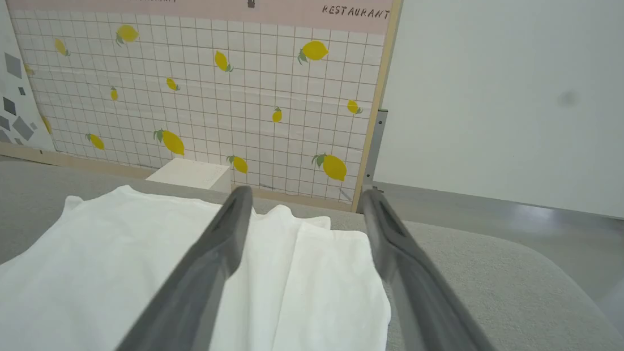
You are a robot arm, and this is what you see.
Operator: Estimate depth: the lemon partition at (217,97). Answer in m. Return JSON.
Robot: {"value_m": 0.887}
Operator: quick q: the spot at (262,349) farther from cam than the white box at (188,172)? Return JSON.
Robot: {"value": false}
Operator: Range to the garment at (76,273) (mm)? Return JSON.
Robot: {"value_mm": 287}
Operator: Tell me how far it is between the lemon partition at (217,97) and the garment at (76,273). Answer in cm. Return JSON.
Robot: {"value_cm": 70.2}
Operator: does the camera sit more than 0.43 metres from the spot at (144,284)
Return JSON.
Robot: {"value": false}
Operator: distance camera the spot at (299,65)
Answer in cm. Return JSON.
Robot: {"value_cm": 80.6}
